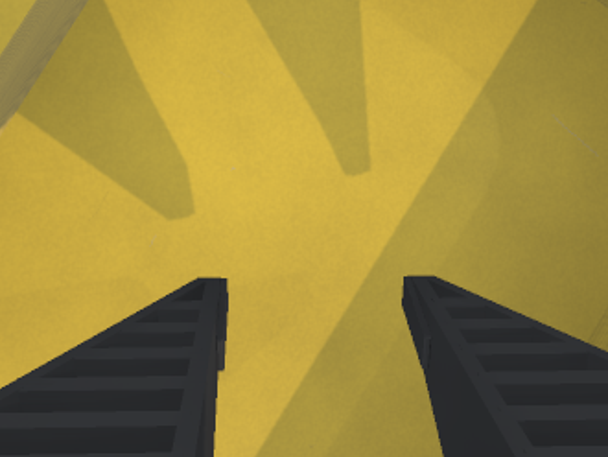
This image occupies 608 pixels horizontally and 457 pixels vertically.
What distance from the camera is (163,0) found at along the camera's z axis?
0.140 metres

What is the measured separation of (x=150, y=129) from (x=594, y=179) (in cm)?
9.3

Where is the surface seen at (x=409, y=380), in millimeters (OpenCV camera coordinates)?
(22, 31, 159)

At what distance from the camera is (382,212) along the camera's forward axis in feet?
0.503

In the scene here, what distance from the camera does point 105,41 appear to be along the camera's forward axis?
139 mm

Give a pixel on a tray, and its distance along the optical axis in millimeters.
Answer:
(312, 135), 149 millimeters

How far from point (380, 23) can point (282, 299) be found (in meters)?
0.058

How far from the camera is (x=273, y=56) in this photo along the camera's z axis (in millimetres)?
145

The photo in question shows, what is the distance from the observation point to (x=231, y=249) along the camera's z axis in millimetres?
149

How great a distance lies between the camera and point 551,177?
159 mm

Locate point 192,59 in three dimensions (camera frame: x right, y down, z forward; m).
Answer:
(-0.022, -0.032, 0.142)

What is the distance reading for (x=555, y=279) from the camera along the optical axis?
0.162 meters

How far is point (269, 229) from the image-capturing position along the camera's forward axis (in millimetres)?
150
